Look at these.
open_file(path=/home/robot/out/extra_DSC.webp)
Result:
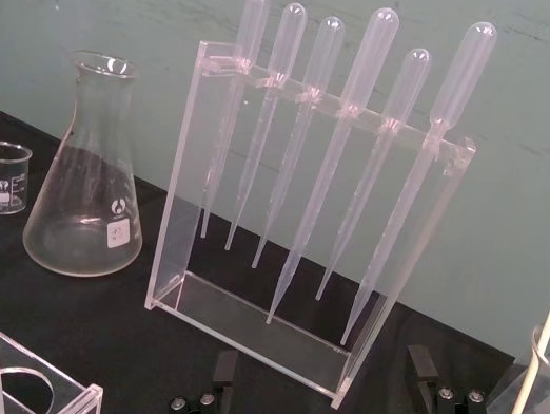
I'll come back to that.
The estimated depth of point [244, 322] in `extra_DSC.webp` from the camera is 31 cm.
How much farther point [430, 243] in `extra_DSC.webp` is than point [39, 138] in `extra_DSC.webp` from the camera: 13 cm.
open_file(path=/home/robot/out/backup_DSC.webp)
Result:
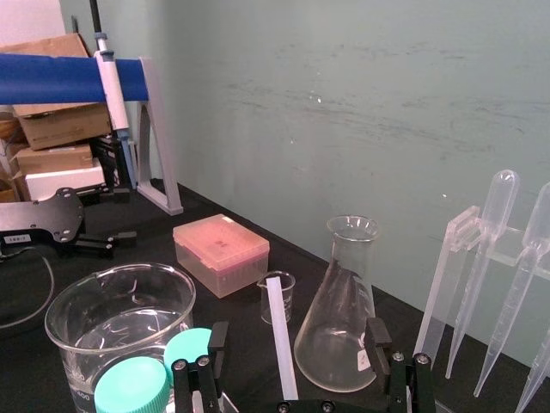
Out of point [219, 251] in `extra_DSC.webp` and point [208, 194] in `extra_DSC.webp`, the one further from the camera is point [219, 251] in `extra_DSC.webp`.
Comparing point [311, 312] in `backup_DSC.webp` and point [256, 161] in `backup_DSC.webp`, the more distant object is point [256, 161] in `backup_DSC.webp`.
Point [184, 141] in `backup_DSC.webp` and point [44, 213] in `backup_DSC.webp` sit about 99 cm from each other.
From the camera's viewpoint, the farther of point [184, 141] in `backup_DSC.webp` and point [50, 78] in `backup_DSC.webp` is point [184, 141] in `backup_DSC.webp`.
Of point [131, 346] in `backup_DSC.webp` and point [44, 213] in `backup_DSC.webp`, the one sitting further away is point [44, 213] in `backup_DSC.webp`.
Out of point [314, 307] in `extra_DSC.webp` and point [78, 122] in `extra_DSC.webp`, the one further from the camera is point [314, 307] in `extra_DSC.webp`.
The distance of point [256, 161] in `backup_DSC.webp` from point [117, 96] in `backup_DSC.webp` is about 50 cm.
